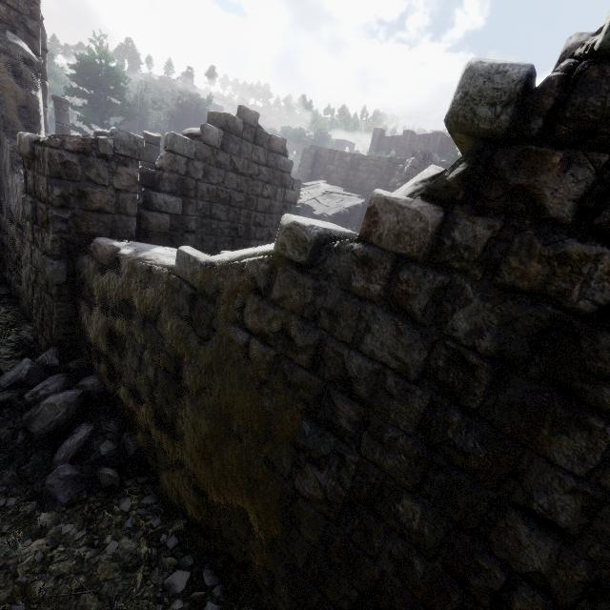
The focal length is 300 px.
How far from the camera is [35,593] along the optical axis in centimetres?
331

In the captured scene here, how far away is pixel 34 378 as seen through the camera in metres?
5.34

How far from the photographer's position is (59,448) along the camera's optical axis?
4.44m

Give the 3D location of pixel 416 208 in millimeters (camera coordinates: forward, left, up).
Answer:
(2041, -743, 647)

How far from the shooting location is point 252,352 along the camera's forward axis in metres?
3.19

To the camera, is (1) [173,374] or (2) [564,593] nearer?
(2) [564,593]

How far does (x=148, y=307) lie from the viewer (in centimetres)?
421

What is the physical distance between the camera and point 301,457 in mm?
2969

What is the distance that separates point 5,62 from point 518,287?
10.9 meters

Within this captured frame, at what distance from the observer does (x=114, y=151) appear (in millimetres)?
5180

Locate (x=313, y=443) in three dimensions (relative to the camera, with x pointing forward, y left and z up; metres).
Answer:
(2.87, -0.08, -1.30)

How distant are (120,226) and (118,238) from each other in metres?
0.24

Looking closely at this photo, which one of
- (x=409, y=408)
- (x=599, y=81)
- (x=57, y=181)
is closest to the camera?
(x=599, y=81)

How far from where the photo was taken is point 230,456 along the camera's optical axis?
11.6 ft

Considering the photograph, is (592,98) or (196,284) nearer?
(592,98)

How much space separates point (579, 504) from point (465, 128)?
2281 millimetres

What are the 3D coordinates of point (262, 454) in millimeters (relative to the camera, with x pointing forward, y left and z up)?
(3225, 448, -1577)

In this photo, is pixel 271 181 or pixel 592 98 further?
pixel 271 181

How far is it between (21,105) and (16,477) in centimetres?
805

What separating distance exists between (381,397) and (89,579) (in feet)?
13.4

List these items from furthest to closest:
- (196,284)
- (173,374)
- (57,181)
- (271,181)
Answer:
(271,181), (57,181), (173,374), (196,284)

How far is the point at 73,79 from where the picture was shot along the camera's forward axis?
26312mm

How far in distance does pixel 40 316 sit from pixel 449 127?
7475mm
